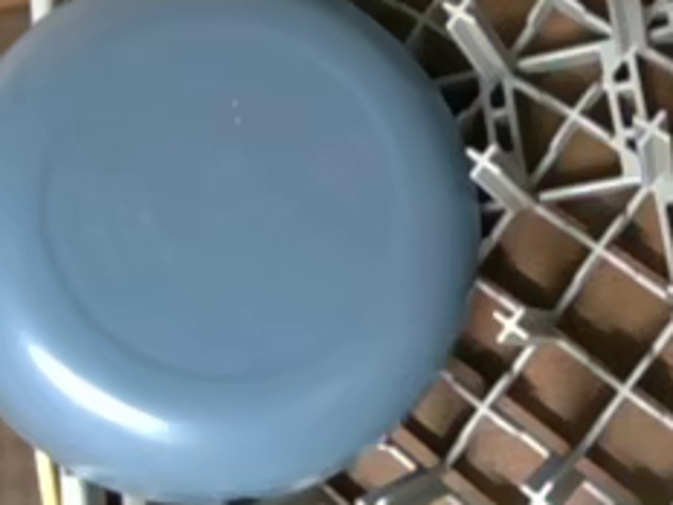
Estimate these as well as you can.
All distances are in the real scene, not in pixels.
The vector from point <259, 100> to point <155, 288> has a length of 0.071 m.
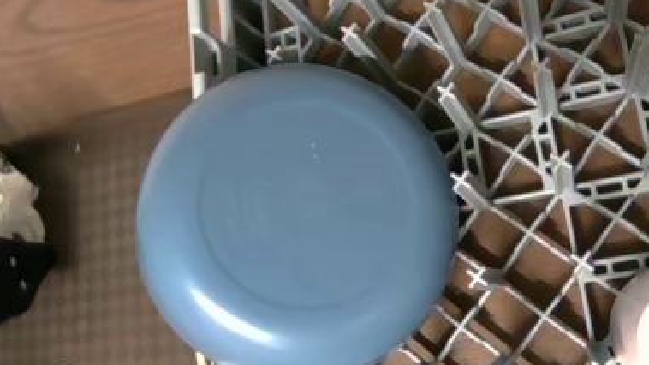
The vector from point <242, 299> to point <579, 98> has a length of 0.250 m.
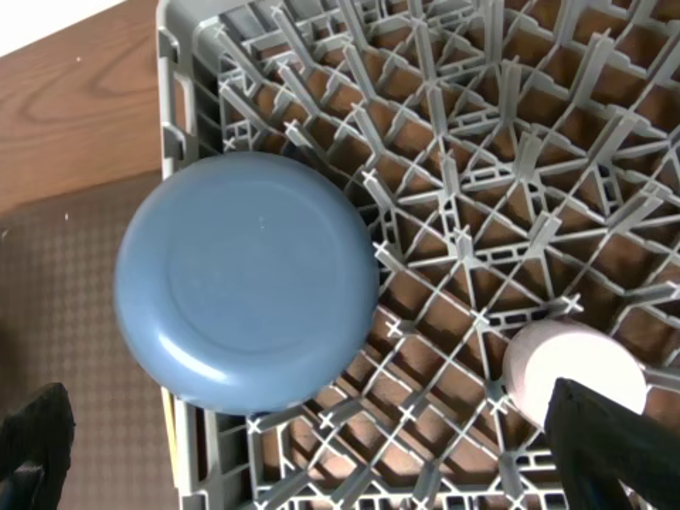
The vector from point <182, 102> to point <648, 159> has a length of 0.383 m.
